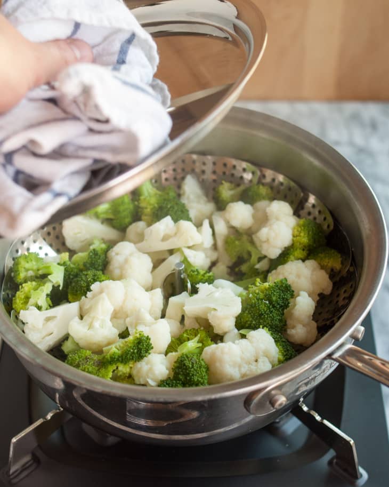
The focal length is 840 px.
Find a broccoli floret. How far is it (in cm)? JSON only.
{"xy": [113, 358], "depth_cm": 58.1}
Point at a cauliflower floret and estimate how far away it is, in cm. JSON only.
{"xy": [124, 300], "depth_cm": 62.8}
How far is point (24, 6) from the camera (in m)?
0.517
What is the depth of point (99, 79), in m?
0.467
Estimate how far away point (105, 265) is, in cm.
67.8
